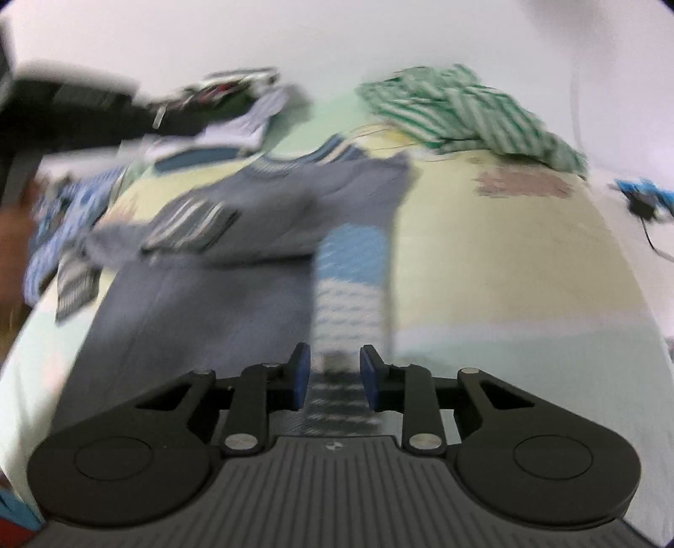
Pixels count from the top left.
Operator: what is distance of the pale yellow bed at pixel (506, 261) to the camera
[cm] Number only.
Robot: 24.2
Operator: what is distance of the grey knit shirt at pixel (236, 261) to the camera
[cm] Number only.
Robot: 28.6
Operator: what is distance of the point at (180, 212) to the camera
[cm] Number only.
Robot: 37.3
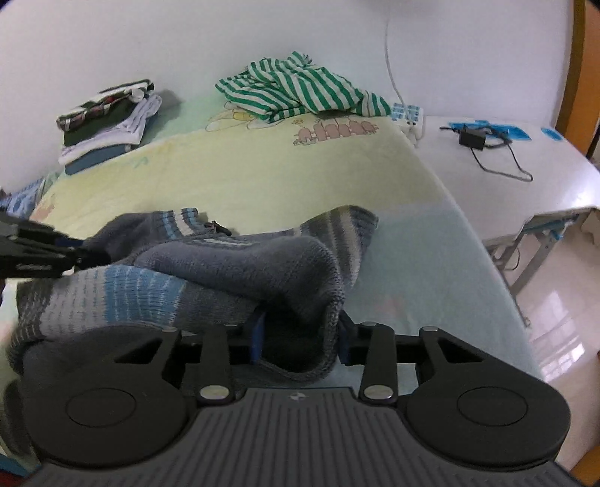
Operator: what is distance of the point at (464, 260) to the camera
[cm] Number only.
Robot: 21.4
Operator: what is distance of the white wall at pixel (188, 45) to the camera
[cm] Number only.
Robot: 51.6
Operator: what is distance of the white table at pixel (525, 157) to the camera
[cm] Number only.
Robot: 53.2
